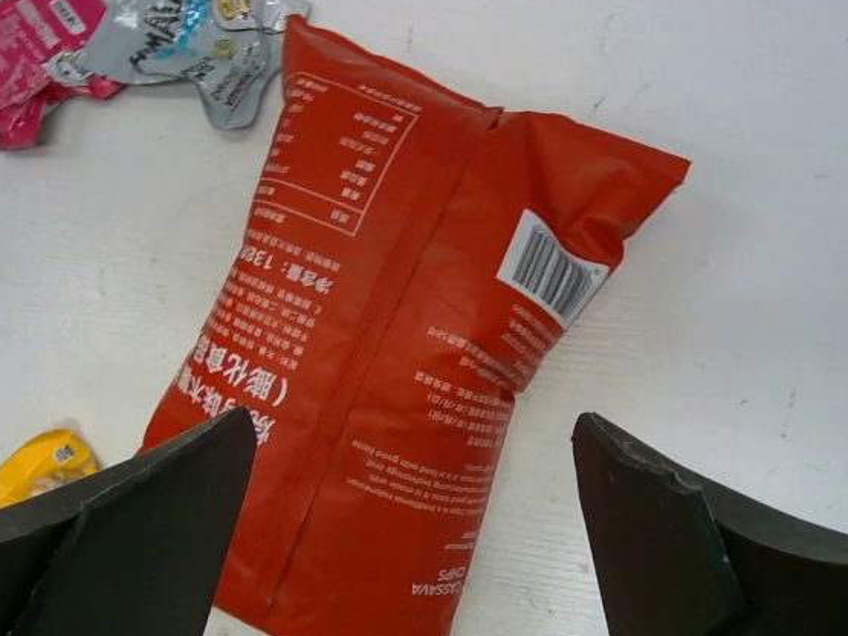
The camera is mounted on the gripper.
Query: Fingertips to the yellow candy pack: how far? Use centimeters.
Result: Around 25.1cm, I'd say.
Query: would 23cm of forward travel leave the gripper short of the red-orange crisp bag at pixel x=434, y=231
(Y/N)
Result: N
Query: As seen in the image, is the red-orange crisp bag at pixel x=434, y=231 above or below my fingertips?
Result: The red-orange crisp bag at pixel x=434, y=231 appears above the fingertips in the image.
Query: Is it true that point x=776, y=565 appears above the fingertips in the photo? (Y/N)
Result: N.
